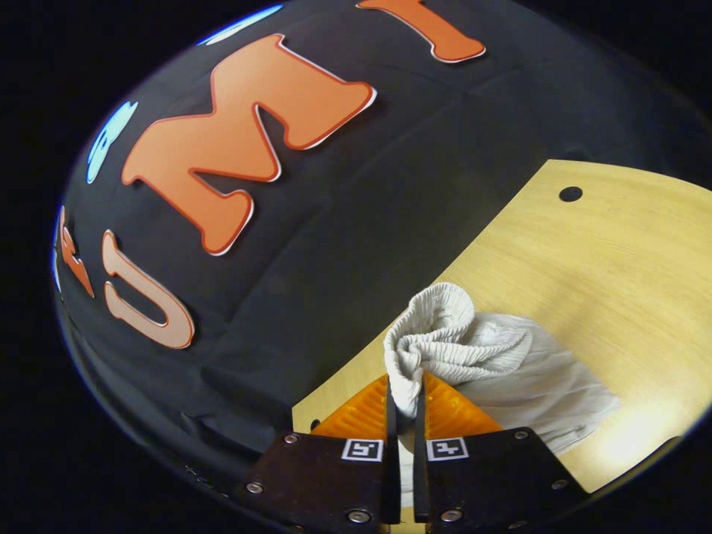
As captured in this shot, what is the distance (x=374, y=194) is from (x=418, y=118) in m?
0.21

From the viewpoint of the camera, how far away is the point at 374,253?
1.689 feet

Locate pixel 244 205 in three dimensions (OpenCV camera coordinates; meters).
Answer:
(-0.224, -0.135, 0.417)

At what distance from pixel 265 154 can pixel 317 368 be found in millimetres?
650

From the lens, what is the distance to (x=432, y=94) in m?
0.35

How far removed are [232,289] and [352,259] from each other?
291 mm

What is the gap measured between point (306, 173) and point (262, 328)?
43.1cm

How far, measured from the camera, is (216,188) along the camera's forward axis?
391 millimetres

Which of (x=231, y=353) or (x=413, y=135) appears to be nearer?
(x=413, y=135)

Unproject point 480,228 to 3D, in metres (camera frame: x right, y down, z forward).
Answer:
(0.302, -0.113, 0.522)

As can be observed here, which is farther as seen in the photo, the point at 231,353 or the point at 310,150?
the point at 231,353

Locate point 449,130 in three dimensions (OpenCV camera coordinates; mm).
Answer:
(180, -334, 397)

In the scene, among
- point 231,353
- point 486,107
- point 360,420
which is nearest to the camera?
point 360,420

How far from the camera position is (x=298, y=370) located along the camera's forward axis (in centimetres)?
65.5

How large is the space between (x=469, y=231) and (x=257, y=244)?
0.48 meters

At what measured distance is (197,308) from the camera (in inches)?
19.40

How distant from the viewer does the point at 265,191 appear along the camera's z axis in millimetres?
412

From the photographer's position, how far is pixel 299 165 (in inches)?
15.66

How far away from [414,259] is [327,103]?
0.43 meters

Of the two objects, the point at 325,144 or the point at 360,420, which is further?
the point at 325,144

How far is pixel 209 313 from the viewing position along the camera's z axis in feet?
1.70

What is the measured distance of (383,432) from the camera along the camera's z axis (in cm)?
6.3

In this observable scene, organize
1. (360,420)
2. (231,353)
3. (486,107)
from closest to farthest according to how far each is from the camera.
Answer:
(360,420), (486,107), (231,353)
